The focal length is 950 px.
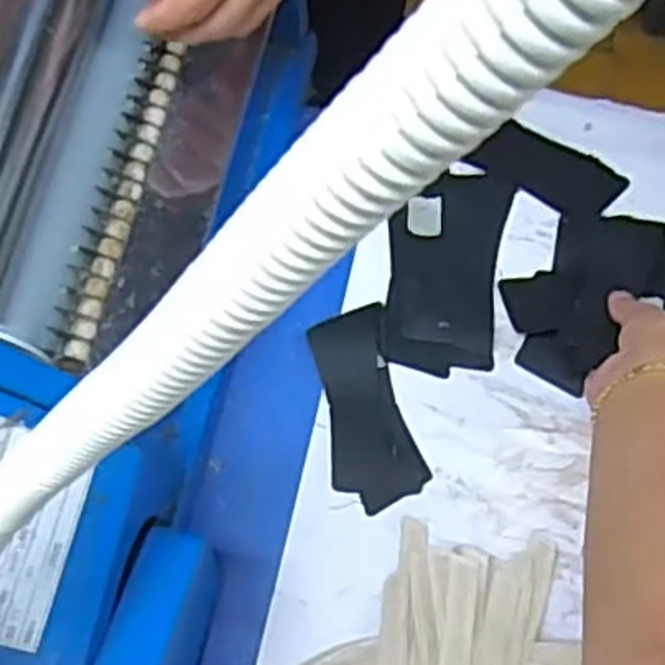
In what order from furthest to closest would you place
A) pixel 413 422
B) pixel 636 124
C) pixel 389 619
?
pixel 636 124
pixel 413 422
pixel 389 619

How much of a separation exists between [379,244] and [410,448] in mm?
156

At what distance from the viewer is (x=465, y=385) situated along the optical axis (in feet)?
2.155

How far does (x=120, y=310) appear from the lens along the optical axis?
0.572 metres

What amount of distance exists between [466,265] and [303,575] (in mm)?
249

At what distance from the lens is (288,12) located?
0.699 meters

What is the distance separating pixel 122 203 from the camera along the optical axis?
23.65 inches

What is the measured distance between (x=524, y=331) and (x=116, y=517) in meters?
0.319

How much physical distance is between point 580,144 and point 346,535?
344 millimetres

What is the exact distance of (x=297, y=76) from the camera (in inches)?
28.15

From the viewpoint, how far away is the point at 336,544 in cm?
61.6

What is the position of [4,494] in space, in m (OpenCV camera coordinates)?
(-0.156, 0.077, 0.449)

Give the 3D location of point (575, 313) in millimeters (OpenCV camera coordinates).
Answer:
(166, -12, 650)

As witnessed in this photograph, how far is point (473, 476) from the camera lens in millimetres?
631

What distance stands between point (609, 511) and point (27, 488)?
0.902 ft

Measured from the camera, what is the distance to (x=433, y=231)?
700mm

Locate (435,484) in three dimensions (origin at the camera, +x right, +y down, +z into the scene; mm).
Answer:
(69, 103, 629)

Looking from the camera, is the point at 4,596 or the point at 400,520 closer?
the point at 4,596

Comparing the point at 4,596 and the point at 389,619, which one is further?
the point at 389,619

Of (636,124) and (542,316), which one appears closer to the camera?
(542,316)

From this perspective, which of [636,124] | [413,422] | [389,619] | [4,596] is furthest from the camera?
[636,124]

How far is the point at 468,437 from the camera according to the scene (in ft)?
2.113

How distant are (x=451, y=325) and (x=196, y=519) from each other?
22.2cm
